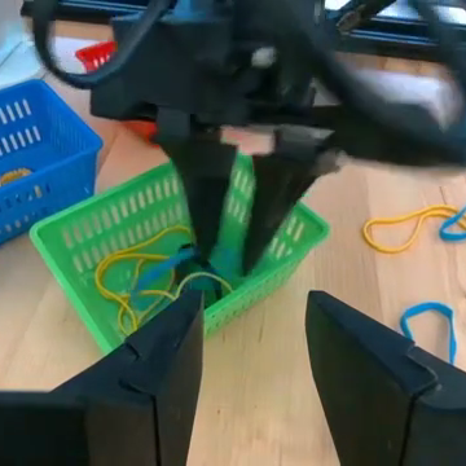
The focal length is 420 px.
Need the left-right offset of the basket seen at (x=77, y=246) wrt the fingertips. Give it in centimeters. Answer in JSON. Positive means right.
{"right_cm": -10.1}
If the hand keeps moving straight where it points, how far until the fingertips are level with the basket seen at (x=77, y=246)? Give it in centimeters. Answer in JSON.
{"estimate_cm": 16.0}
